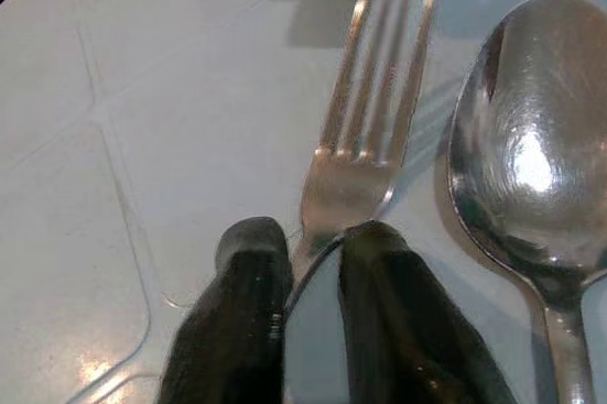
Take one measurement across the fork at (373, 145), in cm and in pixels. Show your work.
Actual size ≈ 2.3 cm
Endpoints: (323, 132), (403, 154)
Apparent size = √((403 - 323)² + (154 - 132)²) = 83 px
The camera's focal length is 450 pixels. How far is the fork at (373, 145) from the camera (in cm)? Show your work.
Depth = focal length · actual size / apparent size = 450 · 2.3 / 83 = 12.5 cm
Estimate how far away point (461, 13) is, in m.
0.14
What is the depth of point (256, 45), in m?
0.17
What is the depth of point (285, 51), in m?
0.16
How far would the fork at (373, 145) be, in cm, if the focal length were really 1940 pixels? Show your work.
Depth = focal length · actual size / apparent size = 1940 · 2.3 / 83 = 53.8 cm
